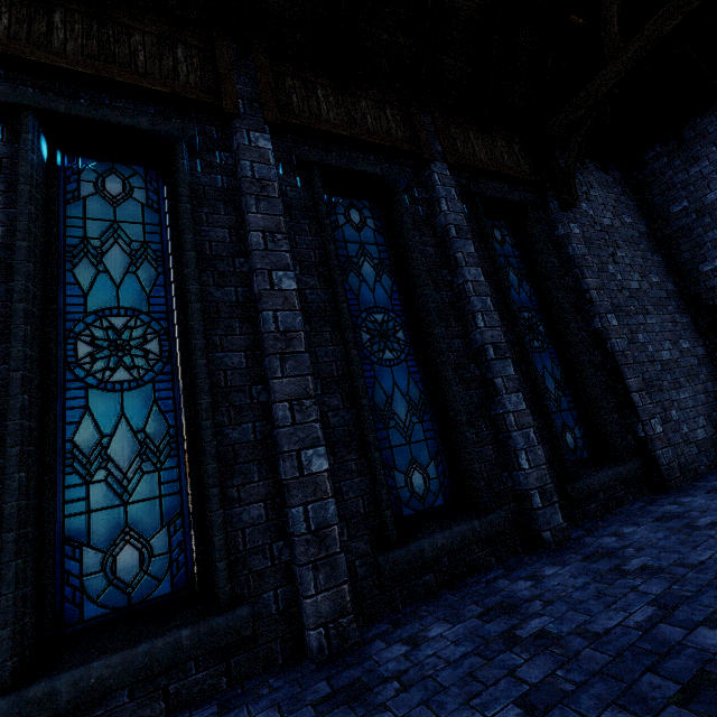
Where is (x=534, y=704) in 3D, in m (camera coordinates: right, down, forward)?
(1.01, 1.98, 2.05)

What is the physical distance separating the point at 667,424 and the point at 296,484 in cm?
672

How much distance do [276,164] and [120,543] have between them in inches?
181

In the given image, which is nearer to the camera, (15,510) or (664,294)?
(15,510)

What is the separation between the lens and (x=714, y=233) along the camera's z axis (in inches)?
306

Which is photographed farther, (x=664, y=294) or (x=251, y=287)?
(x=664, y=294)

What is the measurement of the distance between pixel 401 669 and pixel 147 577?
7.20 feet

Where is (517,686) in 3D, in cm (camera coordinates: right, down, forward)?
(98, 203, 222)

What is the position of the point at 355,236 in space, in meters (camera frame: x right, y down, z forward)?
(-0.04, -1.78, 5.26)

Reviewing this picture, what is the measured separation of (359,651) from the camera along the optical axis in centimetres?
299

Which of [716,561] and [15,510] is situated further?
[716,561]

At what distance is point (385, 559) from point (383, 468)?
39.3 inches

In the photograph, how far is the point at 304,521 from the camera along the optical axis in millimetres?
3236

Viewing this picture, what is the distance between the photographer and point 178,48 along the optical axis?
4.39 metres

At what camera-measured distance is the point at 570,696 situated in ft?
6.73

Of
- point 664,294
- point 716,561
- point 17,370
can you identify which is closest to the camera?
point 17,370

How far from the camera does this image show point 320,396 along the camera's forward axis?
3.98m

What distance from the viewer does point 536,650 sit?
252 centimetres

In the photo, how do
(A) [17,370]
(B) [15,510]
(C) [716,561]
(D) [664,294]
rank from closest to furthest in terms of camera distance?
1. (B) [15,510]
2. (A) [17,370]
3. (C) [716,561]
4. (D) [664,294]

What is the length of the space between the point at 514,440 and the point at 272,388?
318 centimetres

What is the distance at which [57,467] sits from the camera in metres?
3.04

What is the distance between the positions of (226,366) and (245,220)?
1.73 meters

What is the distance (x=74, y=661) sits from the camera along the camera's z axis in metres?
2.53
